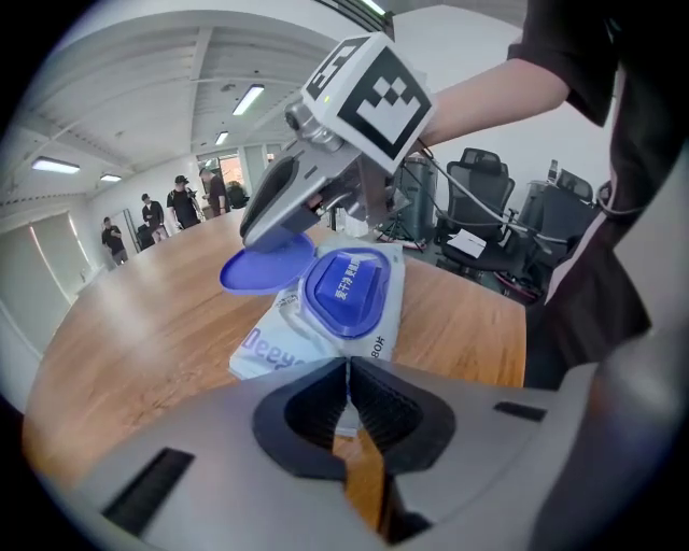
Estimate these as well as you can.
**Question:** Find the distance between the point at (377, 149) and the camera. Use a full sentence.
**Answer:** The distance from the camera to the point at (377, 149) is 3.4 inches.

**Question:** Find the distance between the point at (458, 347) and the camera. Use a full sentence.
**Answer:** The distance from the camera to the point at (458, 347) is 4.6 inches.

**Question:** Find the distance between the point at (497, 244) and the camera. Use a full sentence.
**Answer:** The distance from the camera to the point at (497, 244) is 39.4 inches.

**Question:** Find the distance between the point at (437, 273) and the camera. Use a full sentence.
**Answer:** The distance from the camera to the point at (437, 273) is 7.9 inches.

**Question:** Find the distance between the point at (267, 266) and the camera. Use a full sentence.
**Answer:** The distance from the camera to the point at (267, 266) is 5.6 inches.

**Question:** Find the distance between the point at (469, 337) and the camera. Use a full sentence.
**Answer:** The distance from the camera to the point at (469, 337) is 4.8 inches.

